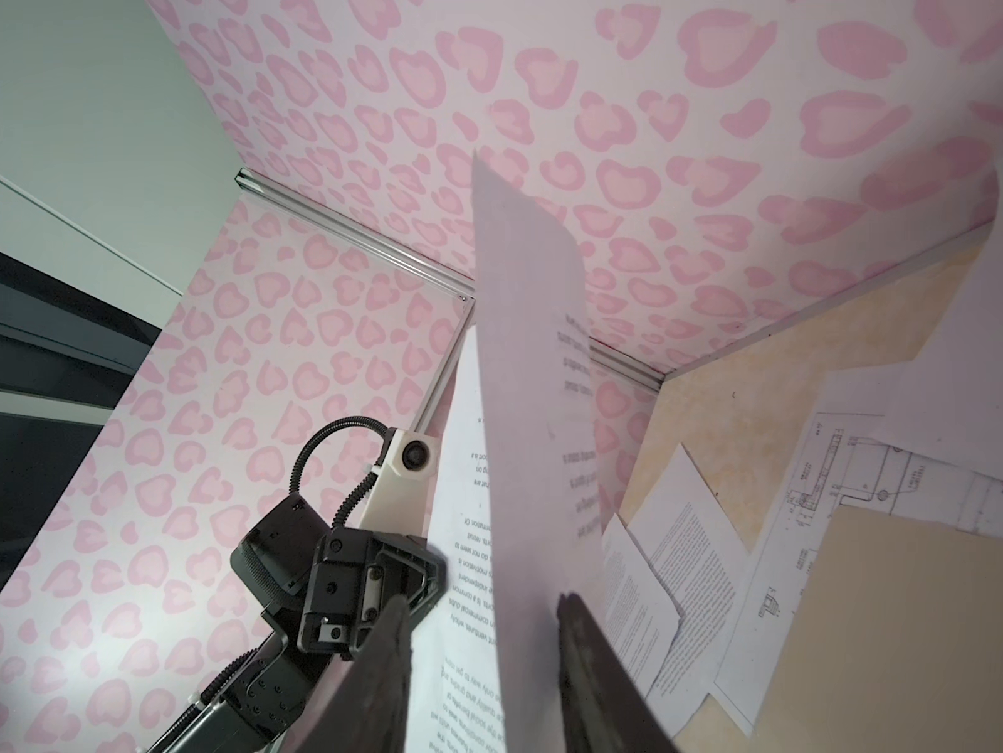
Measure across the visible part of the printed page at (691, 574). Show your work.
True size: about 30.5 cm
Edges: (678, 446), (704, 699)
Size in the image = sqrt((704 - 678)^2 + (699 - 446)^2) = 254 px
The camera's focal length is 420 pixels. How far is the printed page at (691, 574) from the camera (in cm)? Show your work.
Distance = focal length * true size / size in the image = 420 * 30.5 / 254 = 50.4 cm
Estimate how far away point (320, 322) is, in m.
0.86
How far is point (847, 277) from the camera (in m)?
0.44
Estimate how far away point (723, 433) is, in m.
0.53
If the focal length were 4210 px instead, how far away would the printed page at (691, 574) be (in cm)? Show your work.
Distance = focal length * true size / size in the image = 4210 * 30.5 / 254 = 505.5 cm
